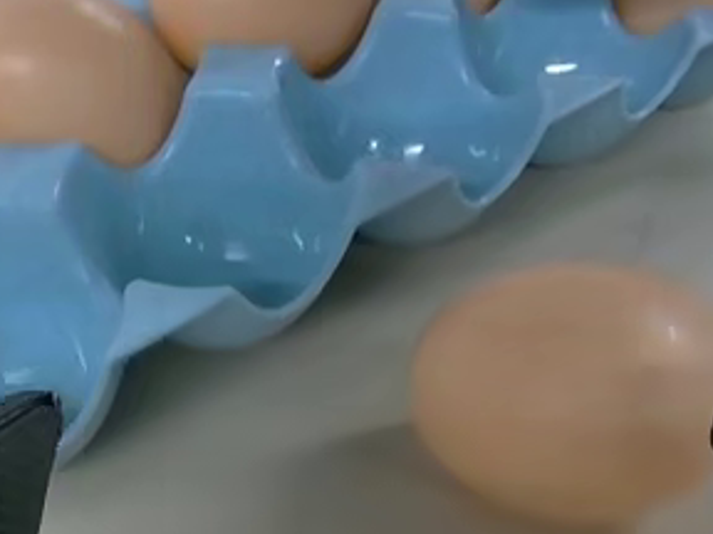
Is it the case that pixel x=412, y=30 is closer to the camera than pixel x=73, y=339?
[A] No
[B] Yes
A
Say the depth of pixel x=367, y=391.
[A] 18 centimeters
[B] 40 centimeters
[C] 8 centimeters
[D] 87 centimeters
A
Out of pixel x=704, y=265 and pixel x=60, y=102, which is closer in?
[A] pixel x=60, y=102
[B] pixel x=704, y=265
A
Compute the depth difference, pixel x=691, y=213 minus pixel x=13, y=85.
[A] 5 centimeters
[B] 10 centimeters
[C] 1 centimeter
[D] 3 centimeters
A
